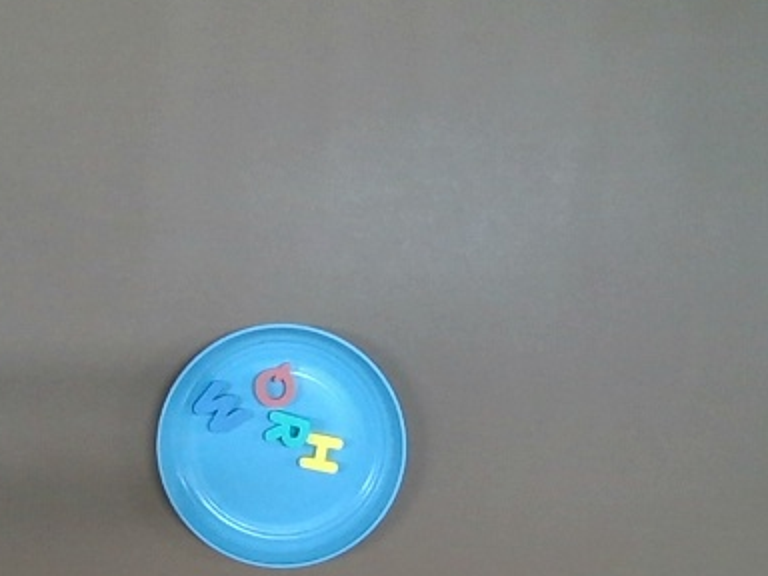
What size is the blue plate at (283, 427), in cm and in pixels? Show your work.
Actual size ≈ 19.6 cm
Edges: (157, 446), (405, 446)
Size in the image = 405 − 157 = 248 px
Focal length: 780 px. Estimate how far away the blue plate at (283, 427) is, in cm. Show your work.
Depth = focal length × actual size / size in the image = 780 × 19.6 / 248 = 61.6 cm
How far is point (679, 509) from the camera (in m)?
0.645
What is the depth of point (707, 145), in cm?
60.5
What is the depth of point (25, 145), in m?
0.597
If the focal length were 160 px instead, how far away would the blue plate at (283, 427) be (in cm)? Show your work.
Depth = focal length × actual size / size in the image = 160 × 19.6 / 248 = 12.6 cm
